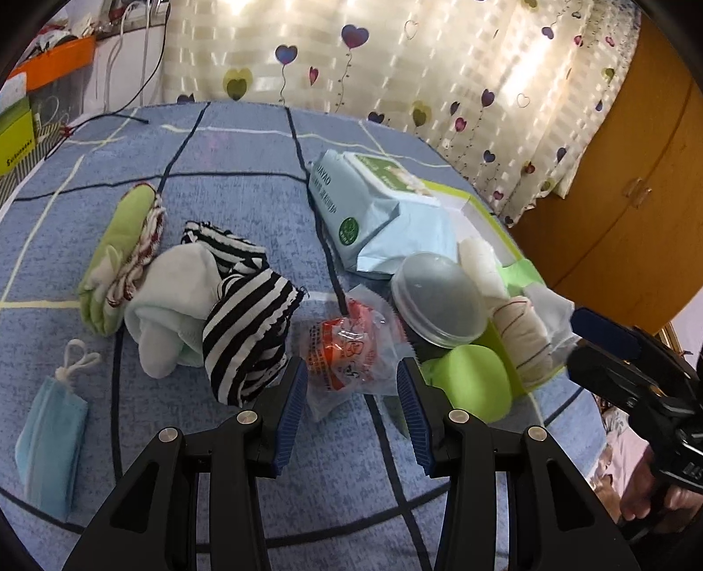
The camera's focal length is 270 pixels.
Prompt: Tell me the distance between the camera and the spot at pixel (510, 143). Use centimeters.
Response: 73.1 centimetres

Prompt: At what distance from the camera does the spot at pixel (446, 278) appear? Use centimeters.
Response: 17.9 centimetres

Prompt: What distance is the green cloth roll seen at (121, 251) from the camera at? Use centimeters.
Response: 11.5 centimetres

